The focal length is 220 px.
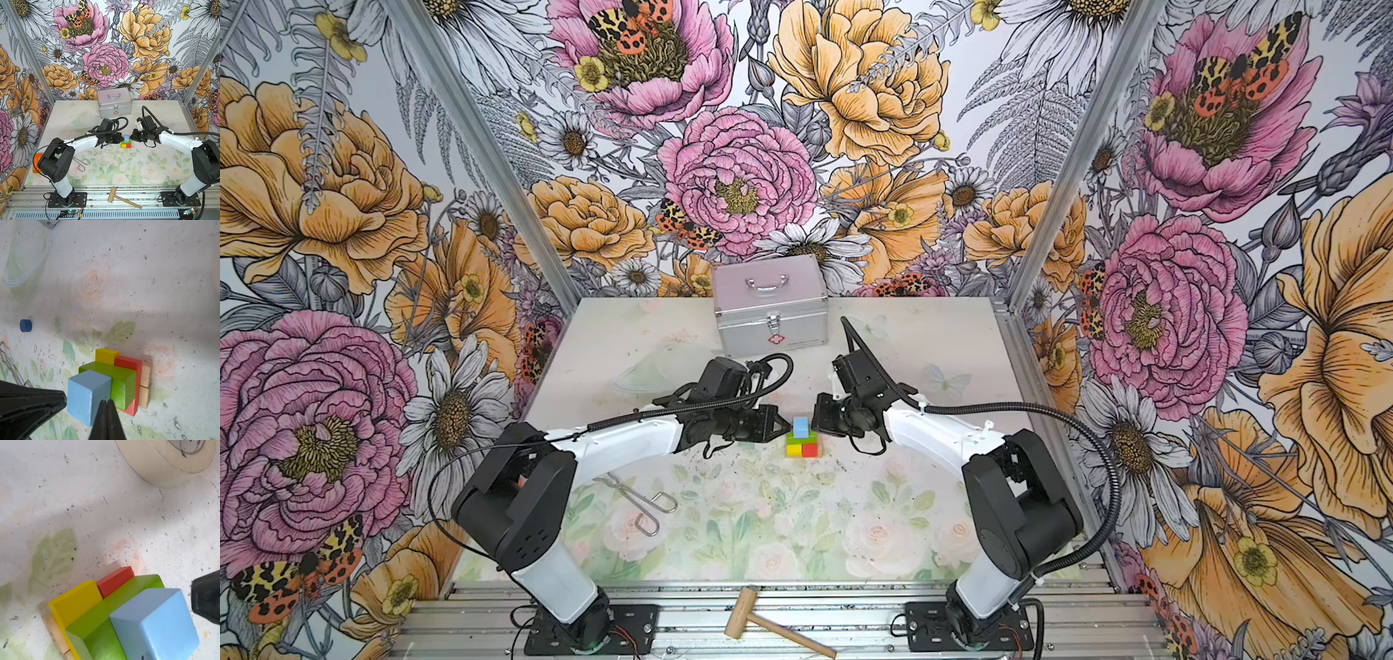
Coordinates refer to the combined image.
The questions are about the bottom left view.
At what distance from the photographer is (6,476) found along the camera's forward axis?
0.531ft

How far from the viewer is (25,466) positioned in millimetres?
168

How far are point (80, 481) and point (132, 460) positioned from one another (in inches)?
2.22

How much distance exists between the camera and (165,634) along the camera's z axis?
9.5 cm

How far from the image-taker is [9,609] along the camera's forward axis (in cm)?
15.0

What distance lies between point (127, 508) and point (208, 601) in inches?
4.77

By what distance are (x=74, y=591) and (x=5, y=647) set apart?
0.054 metres

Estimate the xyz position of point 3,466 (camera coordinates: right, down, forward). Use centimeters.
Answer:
(-7.0, -5.2, 16.2)

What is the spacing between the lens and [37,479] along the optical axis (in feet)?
0.561

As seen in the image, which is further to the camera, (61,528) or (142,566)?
(142,566)

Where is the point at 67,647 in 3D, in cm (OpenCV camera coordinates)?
(-2.8, 6.1, 14.8)

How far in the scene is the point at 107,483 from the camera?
7.85 inches

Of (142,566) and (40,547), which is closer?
(40,547)

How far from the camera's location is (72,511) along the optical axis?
180 millimetres

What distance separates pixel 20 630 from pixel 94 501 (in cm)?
10.7

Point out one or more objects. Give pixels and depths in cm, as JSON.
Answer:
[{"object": "green bar", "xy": [105, 648], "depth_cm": 11.3}]

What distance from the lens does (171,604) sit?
3.89 inches

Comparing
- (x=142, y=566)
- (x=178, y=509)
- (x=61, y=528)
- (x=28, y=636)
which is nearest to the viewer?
(x=28, y=636)
